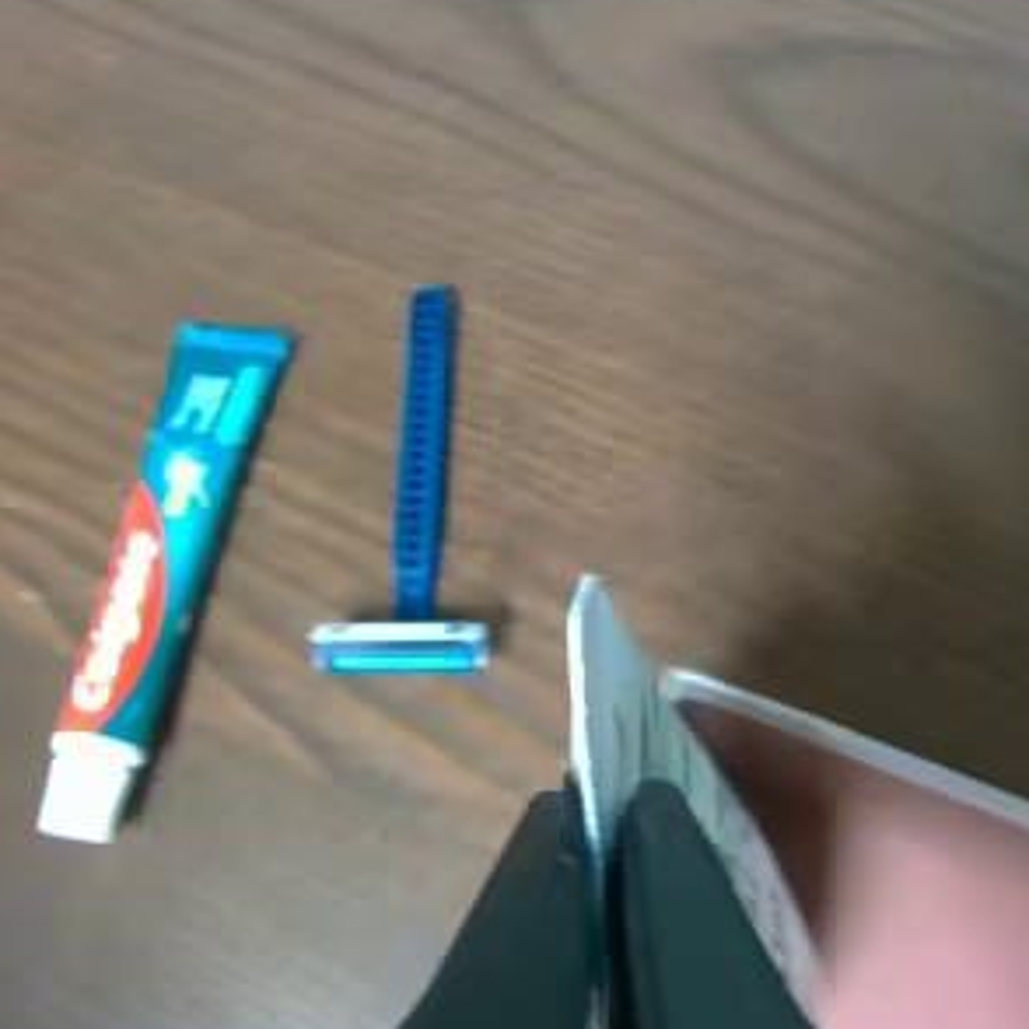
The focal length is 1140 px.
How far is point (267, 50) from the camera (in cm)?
38.6
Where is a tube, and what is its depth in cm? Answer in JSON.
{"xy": [229, 362], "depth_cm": 32.9}
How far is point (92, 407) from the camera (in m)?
0.337
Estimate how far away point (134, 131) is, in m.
0.376
